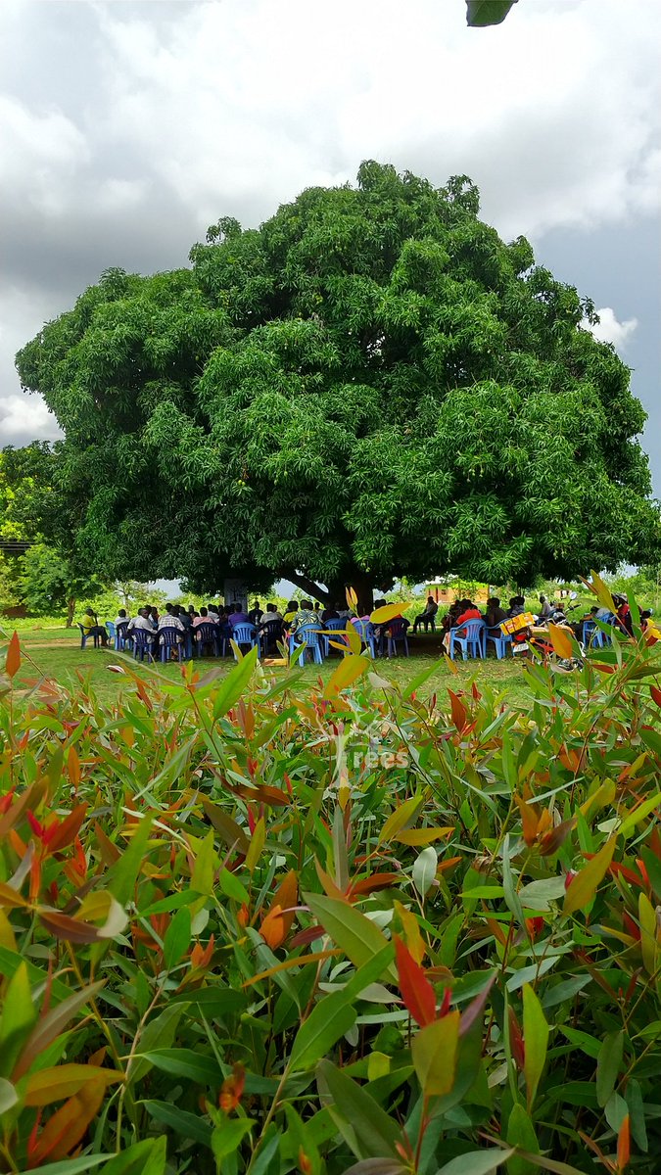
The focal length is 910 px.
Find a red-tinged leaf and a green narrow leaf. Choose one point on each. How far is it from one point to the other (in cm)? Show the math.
Red-tinged leaf: at (65, 1082), depth ≈ 54.5 cm
Green narrow leaf: at (533, 1041), depth ≈ 55.2 cm
Gap across the image ≈ 28.2 cm
Depth gap = 55.2 − 54.5 = 0.7 cm
Distance = √(gap across the image² + depth gap²) = √(28.2² + 0.7²) = 28.2 cm
